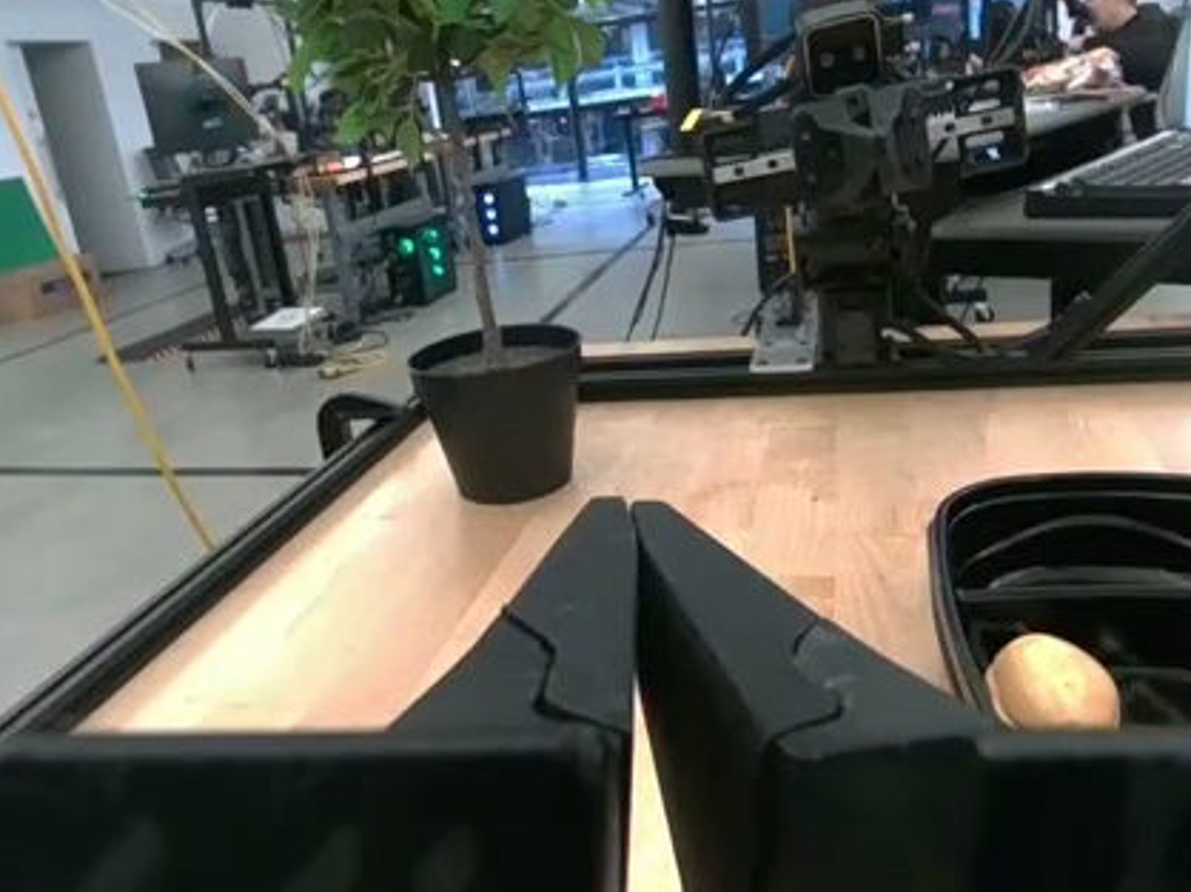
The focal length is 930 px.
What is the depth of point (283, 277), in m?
5.30
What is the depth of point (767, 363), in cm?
77.3
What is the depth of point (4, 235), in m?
6.25
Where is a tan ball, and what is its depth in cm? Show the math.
Location: (1049, 679)
Opposite edges: (984, 681), (1115, 681)
Size in the image = 1115 - 984 = 131 px
Real size ≈ 4.5 cm
Depth = focal length · real size / size in the image = 930 · 4.5 / 131 = 31.9 cm
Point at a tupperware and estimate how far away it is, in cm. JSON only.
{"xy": [1172, 554], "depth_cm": 40.0}
